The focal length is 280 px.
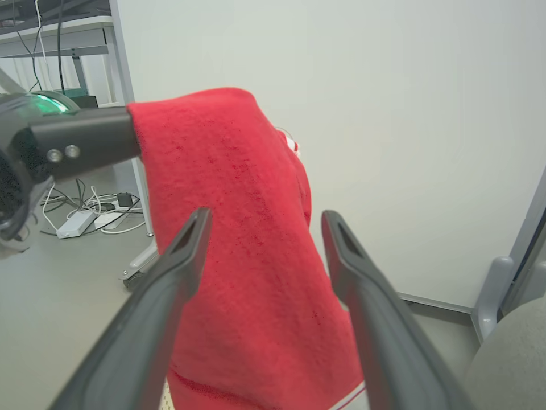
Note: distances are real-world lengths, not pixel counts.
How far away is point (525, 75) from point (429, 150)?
0.19m

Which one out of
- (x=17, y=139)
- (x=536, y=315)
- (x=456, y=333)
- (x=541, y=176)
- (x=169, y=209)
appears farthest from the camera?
(x=456, y=333)

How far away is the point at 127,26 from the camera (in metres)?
0.67

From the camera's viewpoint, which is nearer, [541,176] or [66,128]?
[66,128]

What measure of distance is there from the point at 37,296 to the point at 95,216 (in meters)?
0.49

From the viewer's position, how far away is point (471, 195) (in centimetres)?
56.9

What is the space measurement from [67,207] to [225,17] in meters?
1.28

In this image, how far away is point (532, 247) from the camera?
0.58m

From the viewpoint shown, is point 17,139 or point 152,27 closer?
point 17,139

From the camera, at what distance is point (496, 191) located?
550 mm

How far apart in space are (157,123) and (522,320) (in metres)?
0.52

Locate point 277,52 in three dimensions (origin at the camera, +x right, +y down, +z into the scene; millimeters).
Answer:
(9, -324, 581)

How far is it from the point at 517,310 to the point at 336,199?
385 mm

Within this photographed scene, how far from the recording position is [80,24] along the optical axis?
2.615ft

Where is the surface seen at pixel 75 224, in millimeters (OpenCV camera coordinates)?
(-839, 83, 1147)

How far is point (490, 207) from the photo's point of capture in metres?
0.57

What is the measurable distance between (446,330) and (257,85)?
2.544 feet

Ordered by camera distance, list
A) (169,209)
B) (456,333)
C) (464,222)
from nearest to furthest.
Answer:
(169,209), (464,222), (456,333)

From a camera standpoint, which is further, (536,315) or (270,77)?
(270,77)

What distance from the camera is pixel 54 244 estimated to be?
3.512ft

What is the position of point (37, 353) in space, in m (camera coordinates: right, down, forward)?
(-0.583, 0.367, 0.649)

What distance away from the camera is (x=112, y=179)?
5.467 feet

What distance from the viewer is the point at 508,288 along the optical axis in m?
0.62
